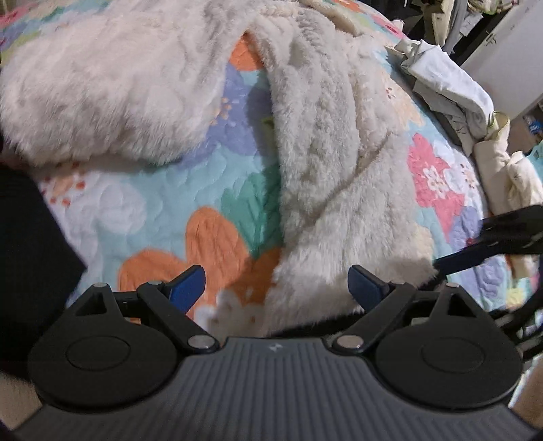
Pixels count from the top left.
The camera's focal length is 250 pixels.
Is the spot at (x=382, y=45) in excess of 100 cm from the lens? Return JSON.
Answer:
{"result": false}
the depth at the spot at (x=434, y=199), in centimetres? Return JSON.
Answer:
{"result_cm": 29.9}
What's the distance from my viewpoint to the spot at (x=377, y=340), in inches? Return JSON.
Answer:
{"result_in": 2.5}
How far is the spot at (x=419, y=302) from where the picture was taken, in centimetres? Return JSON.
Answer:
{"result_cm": 8.2}
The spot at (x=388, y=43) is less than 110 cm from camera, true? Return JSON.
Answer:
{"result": true}
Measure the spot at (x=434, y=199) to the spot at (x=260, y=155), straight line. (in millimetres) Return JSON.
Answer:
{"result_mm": 245}
